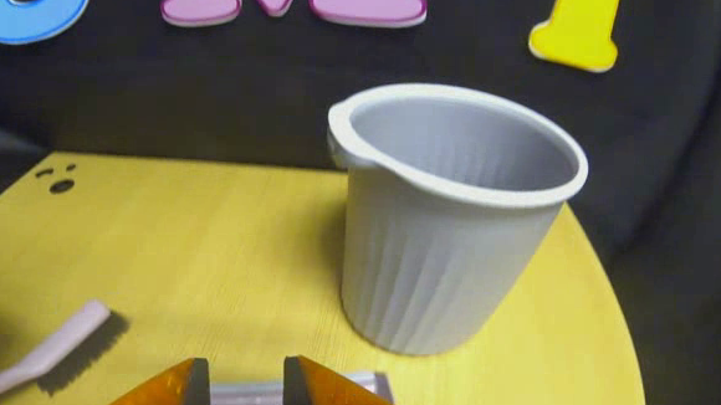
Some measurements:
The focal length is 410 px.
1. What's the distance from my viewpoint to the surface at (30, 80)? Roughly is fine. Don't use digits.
Fifty-two centimetres.
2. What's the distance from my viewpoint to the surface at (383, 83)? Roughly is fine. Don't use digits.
Sixty-one centimetres.
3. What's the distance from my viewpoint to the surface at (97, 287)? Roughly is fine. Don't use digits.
Forty-five centimetres.
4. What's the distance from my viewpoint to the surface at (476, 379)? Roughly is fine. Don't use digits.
Thirty-nine centimetres.
